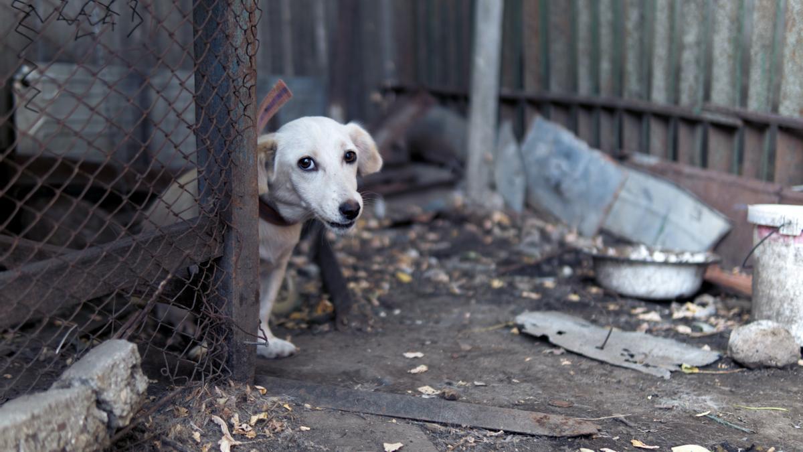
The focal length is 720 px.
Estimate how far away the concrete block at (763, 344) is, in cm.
346.7
